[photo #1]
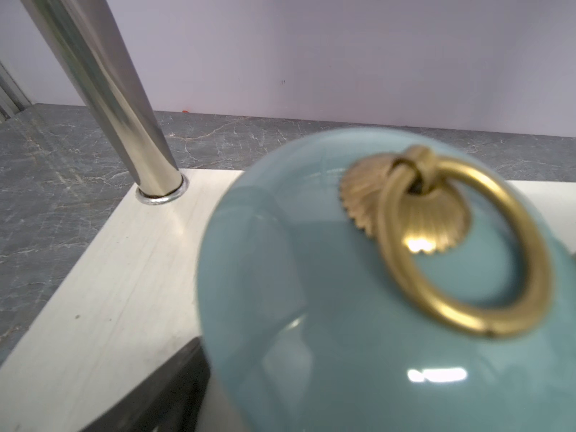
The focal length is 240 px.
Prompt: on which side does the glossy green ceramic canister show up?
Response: right

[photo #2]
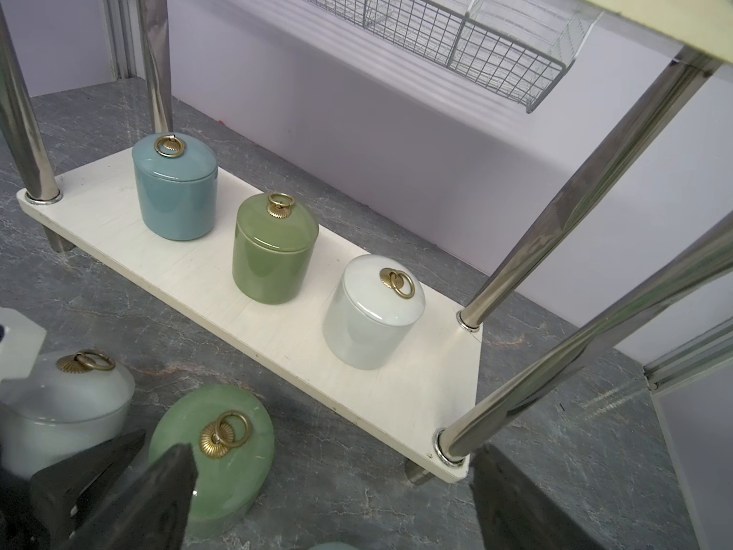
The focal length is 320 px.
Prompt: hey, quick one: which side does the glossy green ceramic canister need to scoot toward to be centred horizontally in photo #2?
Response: right

